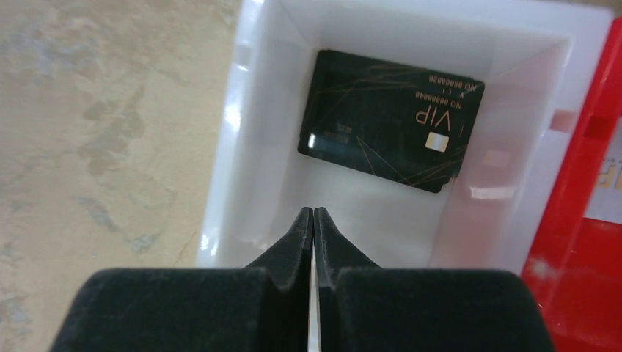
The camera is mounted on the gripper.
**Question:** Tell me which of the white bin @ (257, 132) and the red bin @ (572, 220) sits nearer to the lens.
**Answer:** red bin

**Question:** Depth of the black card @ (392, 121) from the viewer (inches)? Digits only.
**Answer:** 7.0

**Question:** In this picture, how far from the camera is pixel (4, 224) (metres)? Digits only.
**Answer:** 0.245

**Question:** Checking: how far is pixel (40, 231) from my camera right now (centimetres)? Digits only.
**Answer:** 24.0

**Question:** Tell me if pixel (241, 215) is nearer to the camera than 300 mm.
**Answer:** Yes.

